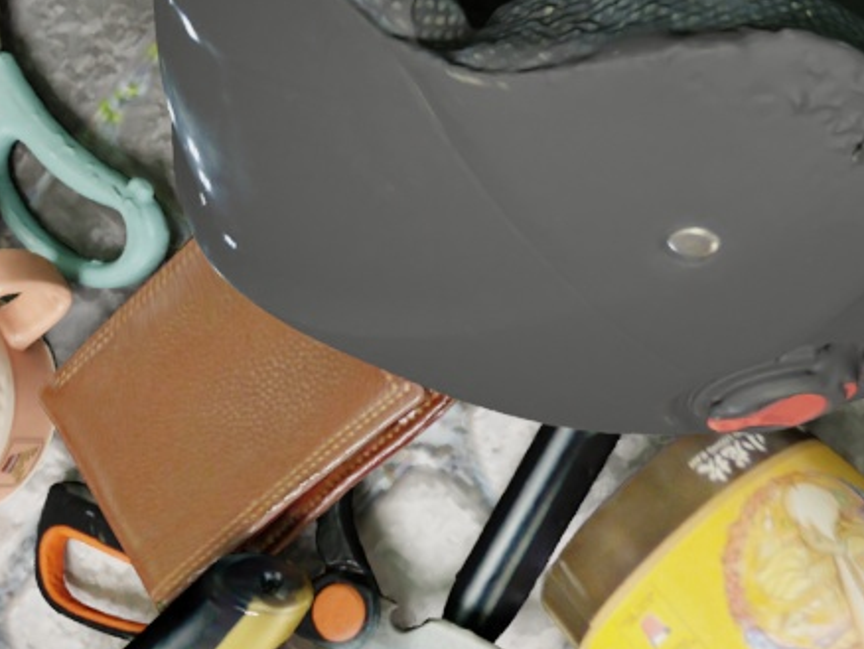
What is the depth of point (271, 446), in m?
0.58
